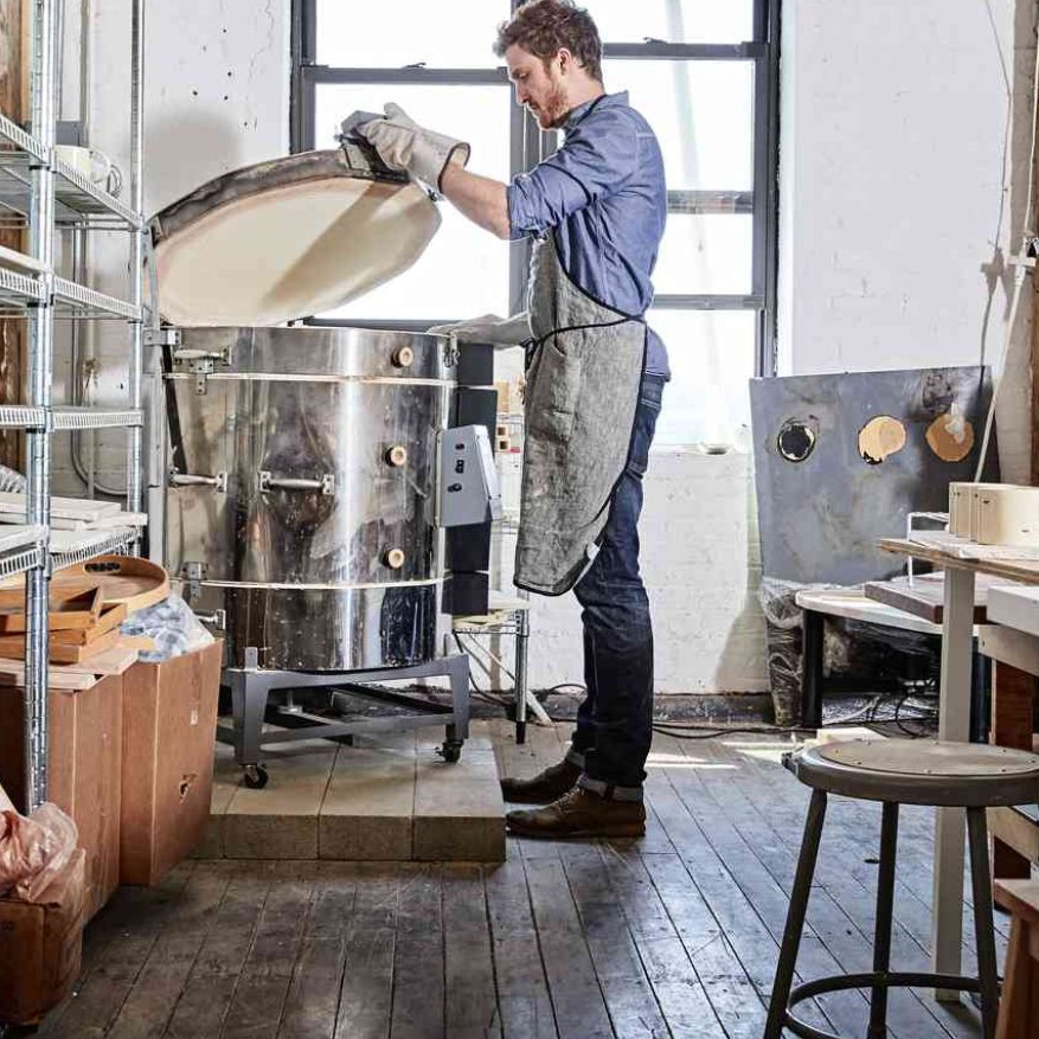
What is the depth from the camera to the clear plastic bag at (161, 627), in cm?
253.9
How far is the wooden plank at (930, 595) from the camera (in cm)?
206.6
